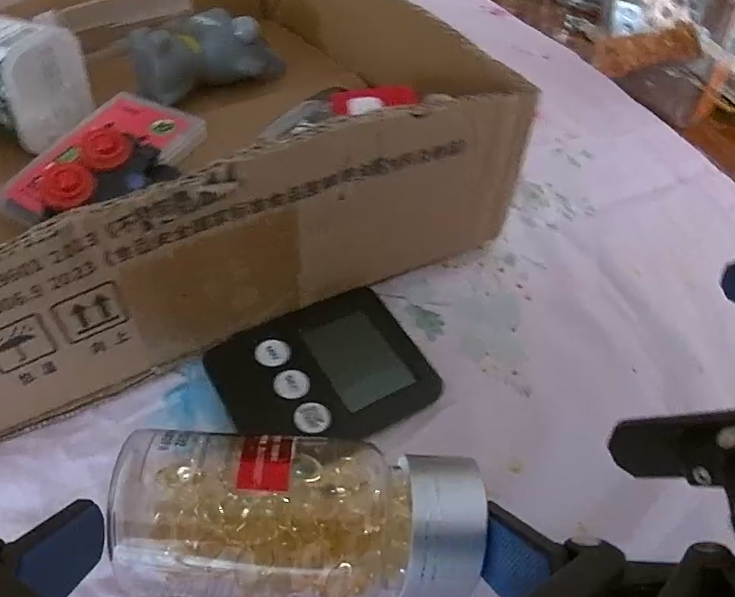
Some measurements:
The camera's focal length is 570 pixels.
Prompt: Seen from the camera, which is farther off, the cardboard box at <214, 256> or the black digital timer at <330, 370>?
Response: black digital timer

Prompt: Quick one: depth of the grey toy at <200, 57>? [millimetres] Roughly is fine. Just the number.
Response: 257

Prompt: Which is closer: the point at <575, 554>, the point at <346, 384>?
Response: point at <575, 554>

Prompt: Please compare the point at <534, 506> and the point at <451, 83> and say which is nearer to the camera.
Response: point at <534, 506>

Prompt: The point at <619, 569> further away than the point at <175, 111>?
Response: no

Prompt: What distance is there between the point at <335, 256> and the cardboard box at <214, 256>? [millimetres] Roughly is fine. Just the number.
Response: 44

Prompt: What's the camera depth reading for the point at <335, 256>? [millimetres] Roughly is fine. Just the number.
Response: 189

